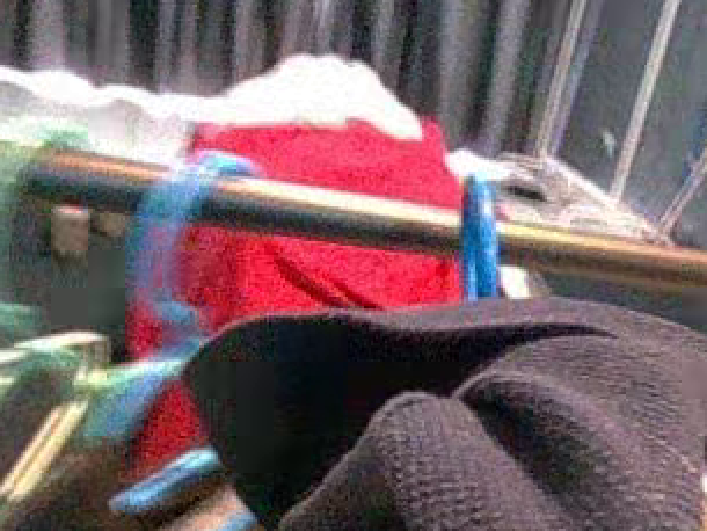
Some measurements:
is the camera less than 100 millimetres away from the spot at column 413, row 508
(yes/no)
yes
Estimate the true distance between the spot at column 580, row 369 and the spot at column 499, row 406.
approximately 12 millimetres
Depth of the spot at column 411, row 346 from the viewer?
approximately 124 millimetres
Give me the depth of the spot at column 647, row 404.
approximately 75 millimetres
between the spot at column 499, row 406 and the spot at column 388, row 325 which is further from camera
the spot at column 388, row 325
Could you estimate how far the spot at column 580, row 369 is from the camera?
approximately 86 millimetres
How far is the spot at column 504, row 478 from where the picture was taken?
approximately 69 millimetres
